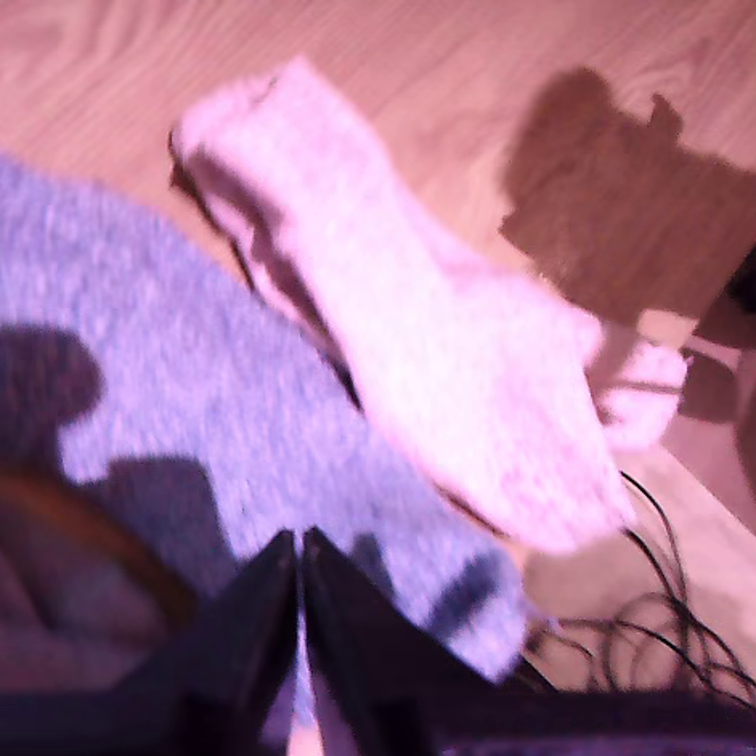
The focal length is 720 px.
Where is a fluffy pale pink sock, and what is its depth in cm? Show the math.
Location: (464, 357)
Edges: (182, 119), (616, 470)
Apparent size = sqrt((616 - 182)^2 + (470 - 119)^2) = 558 px
True size ≈ 21.1 cm
Depth = focal length * true size / apparent size = 720 * 21.1 / 558 = 27.2 cm
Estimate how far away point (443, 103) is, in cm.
34.0
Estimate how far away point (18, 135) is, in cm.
27.5
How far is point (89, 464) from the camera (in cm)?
23.7
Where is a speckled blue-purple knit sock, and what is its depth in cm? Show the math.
Location: (169, 394)
Edges: (146, 540), (288, 326)
Apparent size = sqrt((288 - 146)^2 + (540 - 326)^2) = 257 px
True size ≈ 9.3 cm
Depth = focal length * true size / apparent size = 720 * 9.3 / 257 = 26.1 cm
